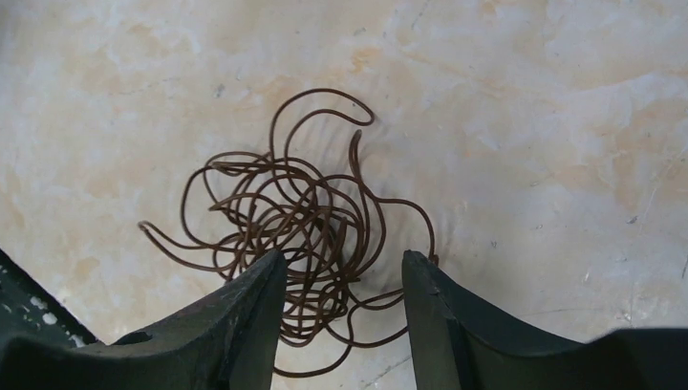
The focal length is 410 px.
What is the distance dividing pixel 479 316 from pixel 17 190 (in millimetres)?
334

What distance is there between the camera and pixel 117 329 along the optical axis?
0.804ft

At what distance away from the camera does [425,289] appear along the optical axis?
10.3 cm

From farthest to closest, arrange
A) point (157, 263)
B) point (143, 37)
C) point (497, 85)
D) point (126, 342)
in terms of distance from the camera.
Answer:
point (143, 37), point (157, 263), point (497, 85), point (126, 342)

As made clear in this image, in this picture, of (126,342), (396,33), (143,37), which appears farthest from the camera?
(143,37)

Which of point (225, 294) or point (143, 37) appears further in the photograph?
point (143, 37)

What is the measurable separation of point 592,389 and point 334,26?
20.0cm

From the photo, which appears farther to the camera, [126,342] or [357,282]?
[357,282]

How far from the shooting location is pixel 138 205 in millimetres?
248

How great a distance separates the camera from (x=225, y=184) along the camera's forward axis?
224 millimetres

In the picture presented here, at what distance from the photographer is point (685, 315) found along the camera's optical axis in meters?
0.140

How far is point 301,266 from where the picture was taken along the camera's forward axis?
198 mm

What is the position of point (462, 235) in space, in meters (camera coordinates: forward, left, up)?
(0.173, -0.050, -0.017)

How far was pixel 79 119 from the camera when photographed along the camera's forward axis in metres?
0.277

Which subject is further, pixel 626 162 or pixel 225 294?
pixel 626 162

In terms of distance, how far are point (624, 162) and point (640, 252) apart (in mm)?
34

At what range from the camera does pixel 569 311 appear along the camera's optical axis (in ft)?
0.506

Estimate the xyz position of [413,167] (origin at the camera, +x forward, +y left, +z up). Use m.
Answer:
(0.184, -0.031, 0.012)

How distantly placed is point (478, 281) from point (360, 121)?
89 mm

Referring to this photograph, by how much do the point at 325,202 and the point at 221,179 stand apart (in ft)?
0.211

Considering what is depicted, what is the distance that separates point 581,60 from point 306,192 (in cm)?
13.0

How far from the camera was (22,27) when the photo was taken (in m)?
0.312

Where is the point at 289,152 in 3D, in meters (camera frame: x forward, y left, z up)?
(0.211, 0.028, 0.021)
